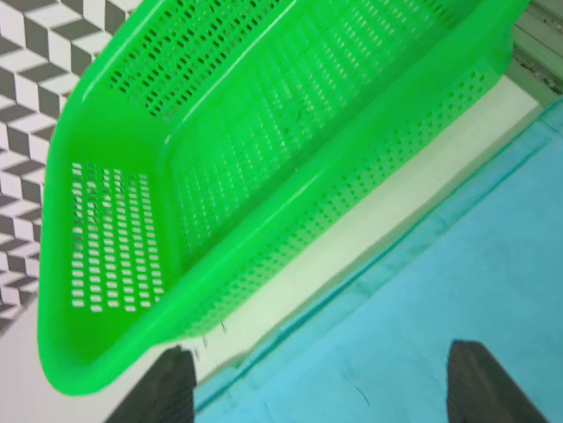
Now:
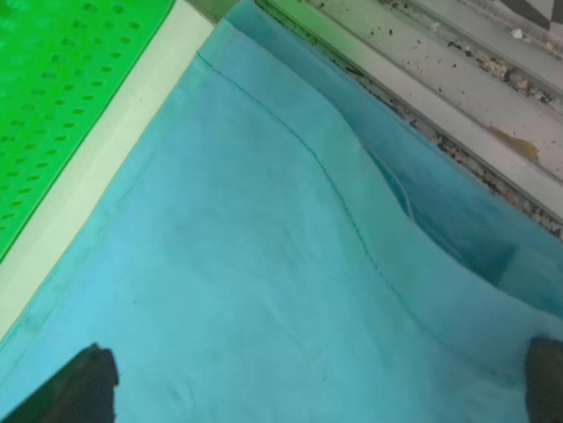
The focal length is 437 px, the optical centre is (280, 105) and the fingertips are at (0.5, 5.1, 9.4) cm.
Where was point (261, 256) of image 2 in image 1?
out of view
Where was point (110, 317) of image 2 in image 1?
[430, 302]
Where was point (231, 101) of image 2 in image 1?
out of view
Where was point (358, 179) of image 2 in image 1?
out of view
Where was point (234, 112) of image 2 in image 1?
out of view
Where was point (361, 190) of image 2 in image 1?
out of view
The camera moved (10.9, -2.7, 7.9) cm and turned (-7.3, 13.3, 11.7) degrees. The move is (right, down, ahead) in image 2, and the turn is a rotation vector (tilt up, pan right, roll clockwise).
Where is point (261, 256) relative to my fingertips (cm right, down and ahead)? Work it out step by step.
Same point in image 1: out of view, so can't triangulate
Depth by eye ~ 16.0 cm
Right of the camera ~ -0.7 cm
Down from the camera ~ 5.2 cm
Offset = (right, down, depth) - fingertips = (-0.7, 5.2, 16.0) - (0.5, 5.1, 9.4) = (-1.2, 0.1, 6.6) cm
Is that point where the fingertips would close? no
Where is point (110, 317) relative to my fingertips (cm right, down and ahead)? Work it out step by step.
Same point in image 1: (430, 302)
Lens distortion: small
Without the rotation = (430, 302) rotated by (7.3, -13.3, -11.7) degrees = (347, 209)
Disparity in x = 347 - 110 = 237 px
Pixels from centre = 347 - 280 = 67 px
Depth = (focal length * move right - pixels from centre * move ahead) / disparity = (437 * 10.9 - 67 * 7.9) / 237 = (4763.3 - 529.3) / 237 = 4234 / 237 = 17.9 cm
Right of the camera ~ -7.0 cm
Down from the camera ~ 8.1 cm
Offset = (right, down, depth) - fingertips = (-7.0, 8.1, 17.9) - (0.5, 5.1, 9.4) = (-7.5, 3.0, 8.5) cm
Is that point where the fingertips would close? no
